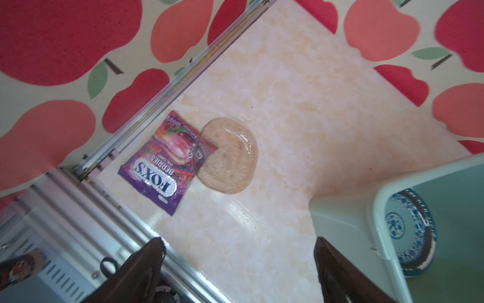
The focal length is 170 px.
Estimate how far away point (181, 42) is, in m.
0.395
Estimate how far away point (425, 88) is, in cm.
49.4
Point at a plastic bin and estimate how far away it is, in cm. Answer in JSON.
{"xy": [348, 215], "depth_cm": 26.3}
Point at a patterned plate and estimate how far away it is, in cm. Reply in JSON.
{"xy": [409, 219], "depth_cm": 39.4}
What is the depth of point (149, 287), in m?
0.081
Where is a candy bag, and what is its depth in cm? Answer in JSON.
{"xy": [158, 171], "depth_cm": 33.1}
